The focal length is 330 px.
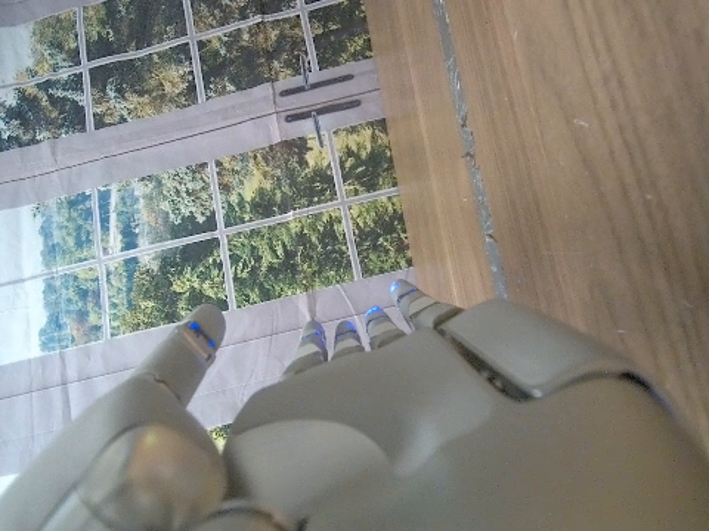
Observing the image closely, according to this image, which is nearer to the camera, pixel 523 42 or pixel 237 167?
pixel 523 42

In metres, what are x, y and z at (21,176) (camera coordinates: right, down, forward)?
(-0.553, -0.136, 0.511)

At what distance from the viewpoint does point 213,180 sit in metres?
0.52

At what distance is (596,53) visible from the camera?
13.6 cm

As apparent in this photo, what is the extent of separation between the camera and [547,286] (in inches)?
7.47

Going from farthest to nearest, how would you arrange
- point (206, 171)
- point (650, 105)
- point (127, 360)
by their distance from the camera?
point (206, 171) → point (127, 360) → point (650, 105)

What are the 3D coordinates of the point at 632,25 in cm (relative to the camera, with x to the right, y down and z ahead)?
(9.3, -7.4, 12.0)

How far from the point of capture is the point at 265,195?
20.36 inches

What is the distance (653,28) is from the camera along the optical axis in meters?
0.11

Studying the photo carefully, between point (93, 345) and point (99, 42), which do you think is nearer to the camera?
point (93, 345)

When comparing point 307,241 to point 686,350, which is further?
point 307,241

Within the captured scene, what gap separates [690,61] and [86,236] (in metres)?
0.65

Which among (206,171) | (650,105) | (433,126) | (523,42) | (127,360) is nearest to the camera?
(650,105)

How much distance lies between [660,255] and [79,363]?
633 mm

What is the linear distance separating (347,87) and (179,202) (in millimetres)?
321

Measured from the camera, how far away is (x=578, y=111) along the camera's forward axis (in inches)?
5.88

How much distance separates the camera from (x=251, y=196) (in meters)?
0.52

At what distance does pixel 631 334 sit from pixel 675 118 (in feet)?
0.24

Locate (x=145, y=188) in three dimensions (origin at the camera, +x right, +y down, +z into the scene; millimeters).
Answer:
(-339, -115, 512)

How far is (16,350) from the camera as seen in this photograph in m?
0.46

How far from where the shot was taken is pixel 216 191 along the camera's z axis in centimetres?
51.6

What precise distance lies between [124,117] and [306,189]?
33.4 centimetres

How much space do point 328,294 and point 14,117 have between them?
609mm
